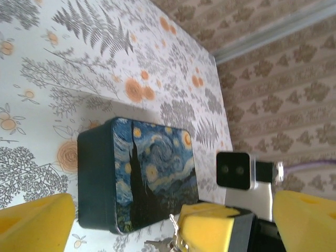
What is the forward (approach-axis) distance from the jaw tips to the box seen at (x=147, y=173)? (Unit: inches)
5.3 inches
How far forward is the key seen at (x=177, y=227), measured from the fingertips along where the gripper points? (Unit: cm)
3.2 centimeters
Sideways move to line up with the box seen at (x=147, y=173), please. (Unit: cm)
left by 3.0 centimeters
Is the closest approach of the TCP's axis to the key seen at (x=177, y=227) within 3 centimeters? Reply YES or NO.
NO
